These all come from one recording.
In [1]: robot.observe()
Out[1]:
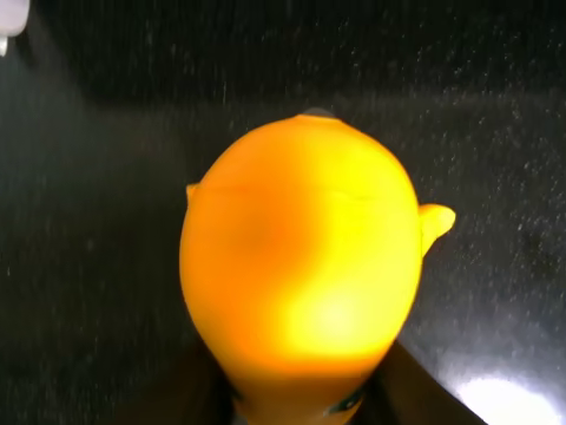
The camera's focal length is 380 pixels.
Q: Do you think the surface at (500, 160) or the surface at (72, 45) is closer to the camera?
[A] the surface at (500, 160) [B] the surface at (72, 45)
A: A
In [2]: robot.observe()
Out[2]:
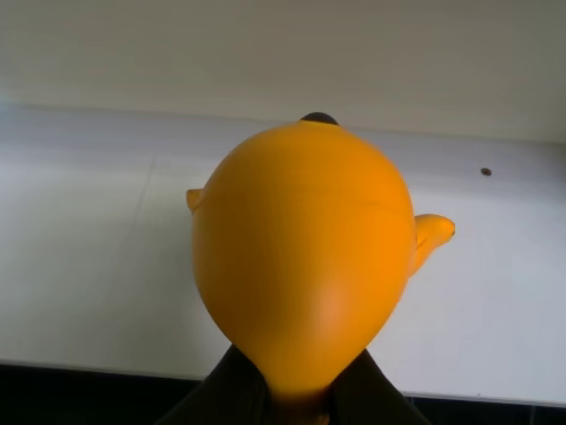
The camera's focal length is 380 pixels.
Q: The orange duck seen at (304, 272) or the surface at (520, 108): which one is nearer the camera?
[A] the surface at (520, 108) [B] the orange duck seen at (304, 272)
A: B
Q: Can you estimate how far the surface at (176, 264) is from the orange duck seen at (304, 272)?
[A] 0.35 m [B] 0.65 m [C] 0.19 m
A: C
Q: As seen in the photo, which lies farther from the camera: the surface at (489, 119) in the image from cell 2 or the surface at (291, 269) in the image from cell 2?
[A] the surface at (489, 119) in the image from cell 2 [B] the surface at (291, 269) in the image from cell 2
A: A
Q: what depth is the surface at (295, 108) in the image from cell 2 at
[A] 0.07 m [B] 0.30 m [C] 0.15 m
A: B
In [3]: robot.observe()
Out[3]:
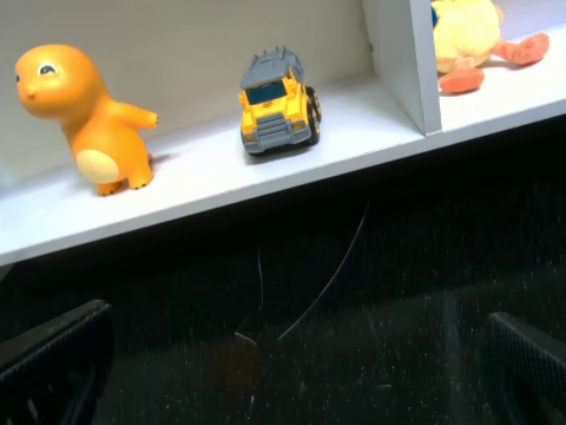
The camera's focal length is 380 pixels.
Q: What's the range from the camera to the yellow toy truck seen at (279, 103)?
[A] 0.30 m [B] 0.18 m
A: A
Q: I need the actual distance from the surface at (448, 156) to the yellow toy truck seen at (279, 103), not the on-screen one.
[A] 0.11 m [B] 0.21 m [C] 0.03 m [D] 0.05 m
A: B
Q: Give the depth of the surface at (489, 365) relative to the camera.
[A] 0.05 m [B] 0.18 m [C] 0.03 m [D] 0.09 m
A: D
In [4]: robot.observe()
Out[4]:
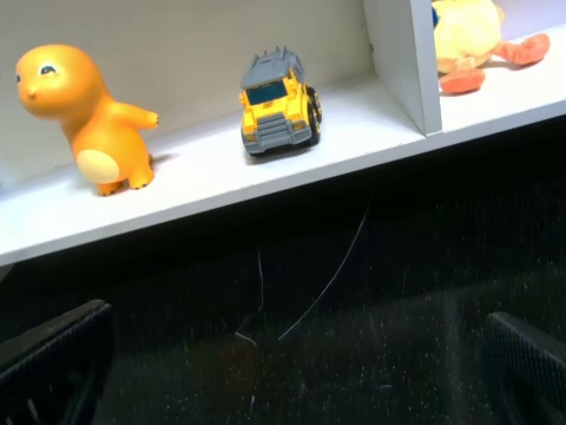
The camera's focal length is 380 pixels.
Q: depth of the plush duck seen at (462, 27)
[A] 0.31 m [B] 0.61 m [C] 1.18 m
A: A
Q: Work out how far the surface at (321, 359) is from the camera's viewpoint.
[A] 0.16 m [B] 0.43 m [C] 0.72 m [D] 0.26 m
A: D
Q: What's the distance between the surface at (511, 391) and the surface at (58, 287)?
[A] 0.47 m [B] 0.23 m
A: A
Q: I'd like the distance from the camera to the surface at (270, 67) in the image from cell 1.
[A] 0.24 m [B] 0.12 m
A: A
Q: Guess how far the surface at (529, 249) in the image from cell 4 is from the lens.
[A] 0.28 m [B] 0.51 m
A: A
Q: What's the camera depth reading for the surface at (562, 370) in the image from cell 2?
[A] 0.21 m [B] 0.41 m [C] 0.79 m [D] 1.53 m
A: A
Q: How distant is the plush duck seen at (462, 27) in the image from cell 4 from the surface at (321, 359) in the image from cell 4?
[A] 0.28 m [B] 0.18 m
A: A
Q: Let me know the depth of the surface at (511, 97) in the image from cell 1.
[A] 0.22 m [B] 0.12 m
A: A
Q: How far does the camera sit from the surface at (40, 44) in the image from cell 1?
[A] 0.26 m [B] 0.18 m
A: A
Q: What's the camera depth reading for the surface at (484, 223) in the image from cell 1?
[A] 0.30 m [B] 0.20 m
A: B
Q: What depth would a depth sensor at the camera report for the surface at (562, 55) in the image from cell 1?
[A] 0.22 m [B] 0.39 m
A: A
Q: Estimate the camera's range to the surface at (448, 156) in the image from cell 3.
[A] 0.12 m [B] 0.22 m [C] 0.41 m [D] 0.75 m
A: C
